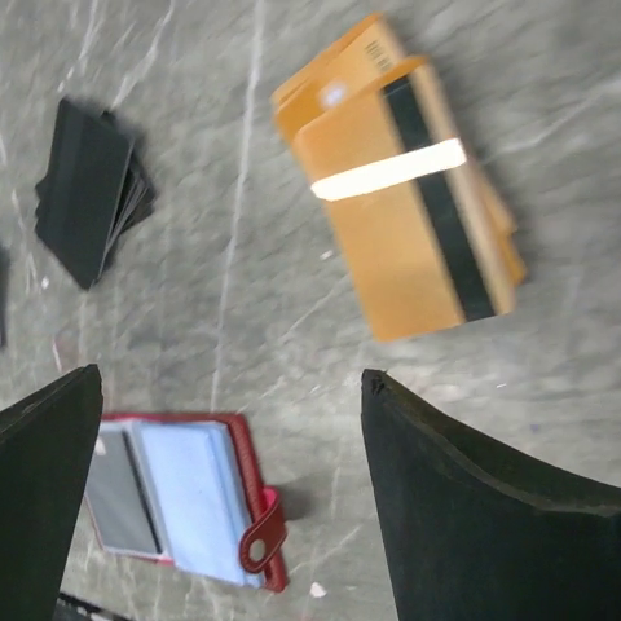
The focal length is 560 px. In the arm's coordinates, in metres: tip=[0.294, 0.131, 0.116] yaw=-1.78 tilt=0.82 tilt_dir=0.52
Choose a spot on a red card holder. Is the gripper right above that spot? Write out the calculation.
Red card holder: at (267, 533)
Spot straight below the gripper: (369, 300)
Gap right in the image ≈ -0.051 m
Gap up in the image ≈ -0.135 m
Image right, in the arm's axes = (cos(yaw), sin(yaw)) = (cos(-1.78), sin(-1.78)) = (-0.208, -0.978)
Image up, in the arm's axes = (-sin(yaw), cos(yaw)) = (0.978, -0.208)
Move = gap right * image right + gap up * image up = -0.051 * (-0.208, -0.978) + (-0.135) * (0.978, -0.208) = (-0.121, 0.078) m
Target = tip + move = (0.294, 0.131) + (-0.121, 0.078) = (0.173, 0.209) m
Length of the move = sqrt((-0.121)^2 + 0.078^2) = 0.144 m
Lined up (within 0.02 m)? 0.144 >= 0.02, so no
